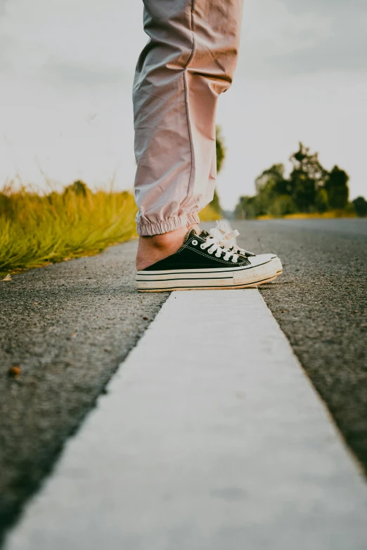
width of the canvas shoe upper near (204, 268)? Reply in plain English. The canvas shoe upper near (204, 268) measures 0.09 meters across.
Please tell me how long the white shoe sole near (205, 279) is. Reply in plain English. The overall length of the white shoe sole near (205, 279) works out to 0.25 meters.
Real size comparison: the canvas shoe upper near (204, 268) versus the elastic ankle cuff near (166, 225). Which is bigger? Reply in plain English. Comparing the canvas shoe upper near (204, 268) and the elastic ankle cuff near (166, 225), the one that measures more along its longest axis is the canvas shoe upper.
Depth to the canvas shoe upper near (204, 268), please. Reply in plain English. Measured from the camera, the canvas shoe upper near (204, 268) is 1.45 meters away.
If I'm looking through this camera, how far away is the elastic ankle cuff near (166, 225)? Reply in plain English. Looking through the camera, the elastic ankle cuff near (166, 225) is about 1.45 meters away.
